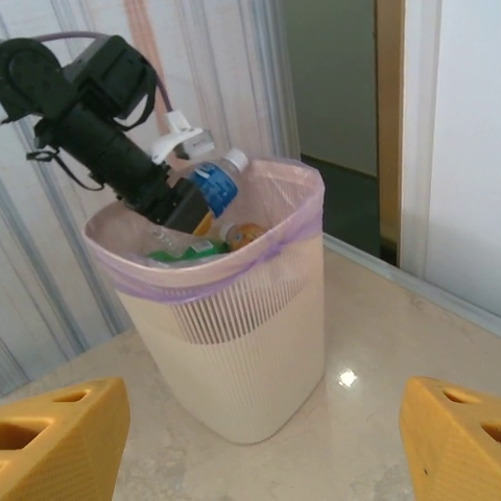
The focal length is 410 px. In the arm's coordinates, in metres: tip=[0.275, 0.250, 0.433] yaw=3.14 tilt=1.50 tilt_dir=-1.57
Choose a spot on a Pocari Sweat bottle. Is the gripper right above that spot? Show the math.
Pocari Sweat bottle: pixel (214, 186)
Going straight down, the gripper lands: below the picture
Gap right in the picture ≈ -0.080 m
Gap up in the picture ≈ 0.416 m
Picture right, in the arm's axes = (cos(yaw), sin(yaw)) = (cos(3.14), sin(3.14)) = (-1.000, 0.002)
Picture up, in the arm's axes = (-sin(yaw), cos(yaw)) = (-0.002, -1.000)
Move = gap right * picture right + gap up * picture up = -0.080 * (-1.000, 0.002) + 0.416 * (-0.002, -1.000) = (0.079, -0.416) m
Goal = tip + move = (0.275, 0.250) + (0.079, -0.416) = (0.354, -0.166) m
Length of the move = sqrt(0.079^2 + (-0.416)^2) = 0.423 m
Lined up (within 0.02 m)? 0.423 >= 0.02, so no
